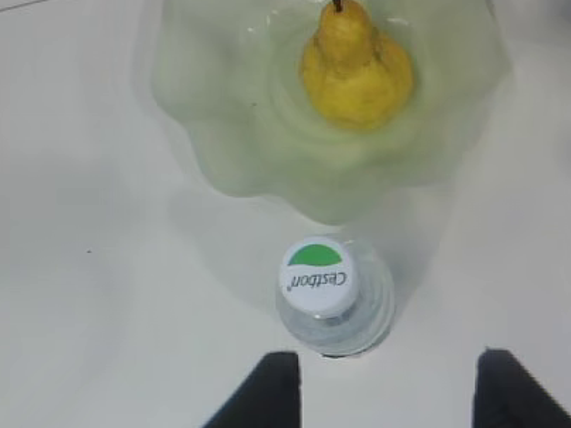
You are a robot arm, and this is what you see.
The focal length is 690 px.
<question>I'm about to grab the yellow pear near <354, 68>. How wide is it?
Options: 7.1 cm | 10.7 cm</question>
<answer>7.1 cm</answer>
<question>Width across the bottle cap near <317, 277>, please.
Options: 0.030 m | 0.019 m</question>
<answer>0.030 m</answer>
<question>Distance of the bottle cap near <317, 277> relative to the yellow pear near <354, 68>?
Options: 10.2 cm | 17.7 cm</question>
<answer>17.7 cm</answer>
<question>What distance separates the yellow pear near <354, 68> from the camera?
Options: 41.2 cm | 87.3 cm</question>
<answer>41.2 cm</answer>
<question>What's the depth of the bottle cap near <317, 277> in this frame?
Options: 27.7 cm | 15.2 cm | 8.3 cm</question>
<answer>27.7 cm</answer>
